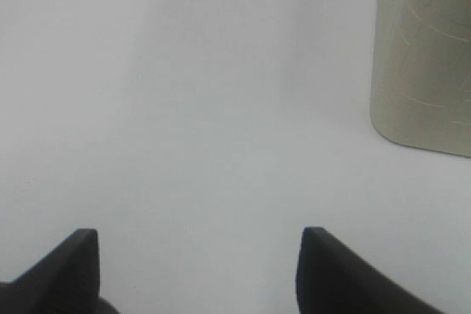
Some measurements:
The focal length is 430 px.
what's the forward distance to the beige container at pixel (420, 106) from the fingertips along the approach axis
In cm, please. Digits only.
22.2
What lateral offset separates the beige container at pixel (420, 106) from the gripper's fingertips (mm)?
right by 179
